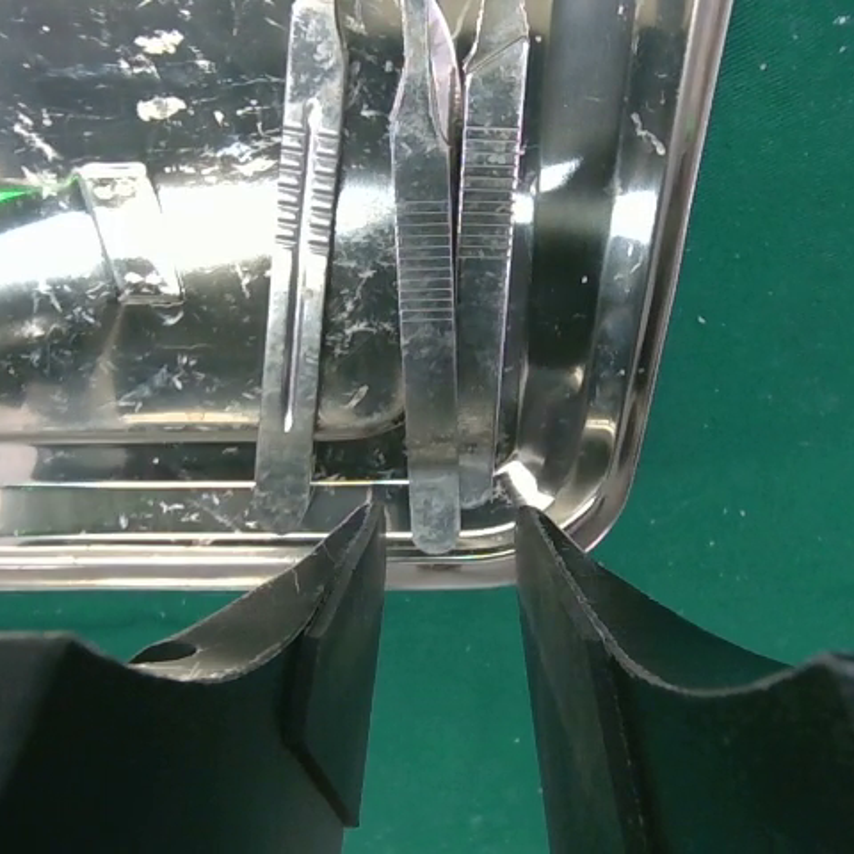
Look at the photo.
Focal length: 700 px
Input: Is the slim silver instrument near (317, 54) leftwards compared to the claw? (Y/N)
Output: Y
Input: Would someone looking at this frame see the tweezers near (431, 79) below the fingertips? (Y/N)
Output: N.
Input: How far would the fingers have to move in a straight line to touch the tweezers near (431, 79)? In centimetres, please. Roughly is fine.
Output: It measures 8 cm.
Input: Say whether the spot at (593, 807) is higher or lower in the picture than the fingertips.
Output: In the picture, the spot at (593, 807) appears lower than the fingertips.
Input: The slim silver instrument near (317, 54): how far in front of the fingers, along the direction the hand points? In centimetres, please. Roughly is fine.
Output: The slim silver instrument near (317, 54) is 3 cm ahead.
